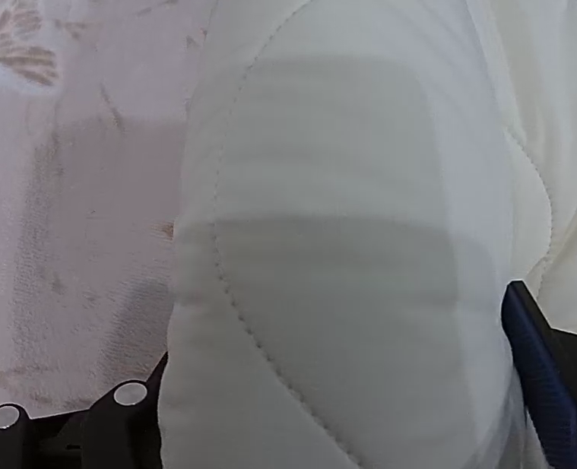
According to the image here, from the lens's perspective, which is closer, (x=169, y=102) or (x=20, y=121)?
(x=20, y=121)

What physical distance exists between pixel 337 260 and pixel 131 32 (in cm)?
14.1

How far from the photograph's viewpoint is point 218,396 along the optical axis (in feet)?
0.23

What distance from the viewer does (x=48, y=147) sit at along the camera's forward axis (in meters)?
0.14

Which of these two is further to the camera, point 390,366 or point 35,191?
point 35,191

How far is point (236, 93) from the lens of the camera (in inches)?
3.13

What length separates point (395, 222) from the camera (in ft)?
0.24

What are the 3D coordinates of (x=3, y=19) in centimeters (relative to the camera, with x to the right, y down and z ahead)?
(-10.8, -7.2, 13.5)

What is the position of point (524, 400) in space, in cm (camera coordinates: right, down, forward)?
(4.3, 3.3, 7.8)

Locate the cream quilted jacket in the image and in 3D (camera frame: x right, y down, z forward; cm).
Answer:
(340, 152), at (0.8, -1.3, 7.3)

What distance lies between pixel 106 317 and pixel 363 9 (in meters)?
0.11

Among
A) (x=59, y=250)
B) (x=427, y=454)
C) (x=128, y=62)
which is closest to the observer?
(x=427, y=454)

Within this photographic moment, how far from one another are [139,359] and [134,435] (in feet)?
0.20

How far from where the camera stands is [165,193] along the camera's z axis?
15.2 cm

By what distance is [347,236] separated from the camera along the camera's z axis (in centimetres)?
7.0

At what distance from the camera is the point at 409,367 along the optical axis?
6.8cm

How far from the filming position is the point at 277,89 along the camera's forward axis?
77 millimetres
